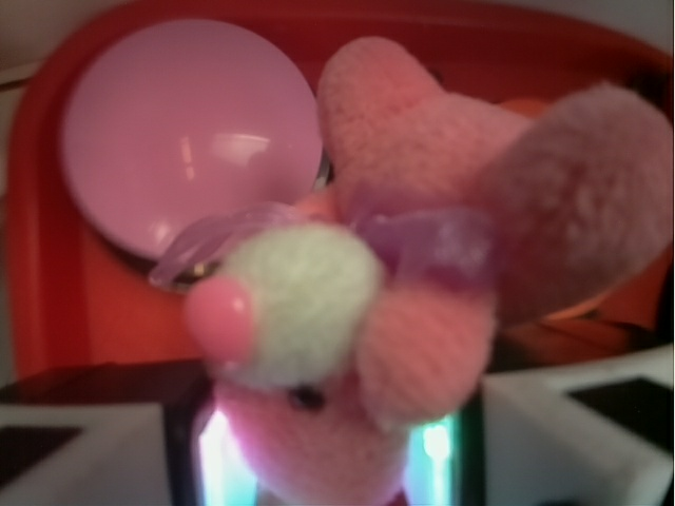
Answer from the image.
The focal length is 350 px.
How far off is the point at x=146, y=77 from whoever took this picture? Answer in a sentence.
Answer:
The point at x=146, y=77 lies at roughly 3.8 in from the camera.
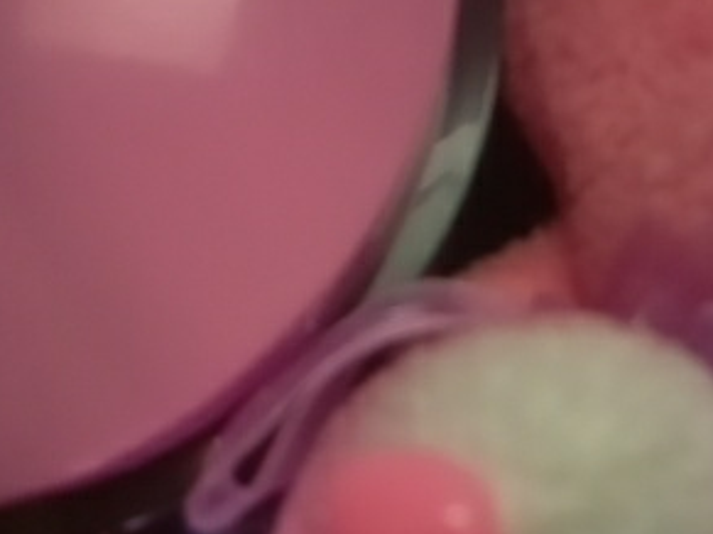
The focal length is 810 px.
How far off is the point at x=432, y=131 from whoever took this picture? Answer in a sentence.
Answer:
The point at x=432, y=131 lies at roughly 1.9 in from the camera.
